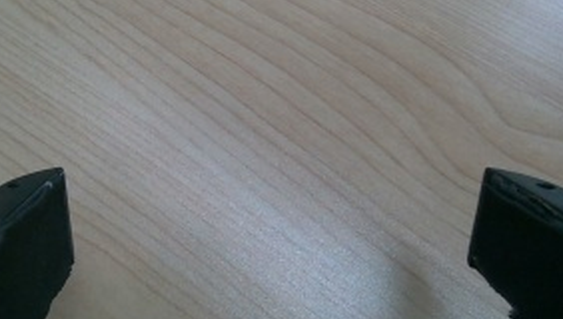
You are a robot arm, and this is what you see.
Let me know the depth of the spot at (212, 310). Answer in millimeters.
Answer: 109 millimeters.
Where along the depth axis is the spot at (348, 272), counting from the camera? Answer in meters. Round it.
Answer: 0.12 meters.
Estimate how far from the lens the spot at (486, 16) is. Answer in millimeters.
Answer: 165 millimeters.
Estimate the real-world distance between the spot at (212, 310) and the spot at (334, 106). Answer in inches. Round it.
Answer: 3 inches.
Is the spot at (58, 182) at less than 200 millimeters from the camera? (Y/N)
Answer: Y.
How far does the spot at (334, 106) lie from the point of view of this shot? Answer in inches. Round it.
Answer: 6 inches.
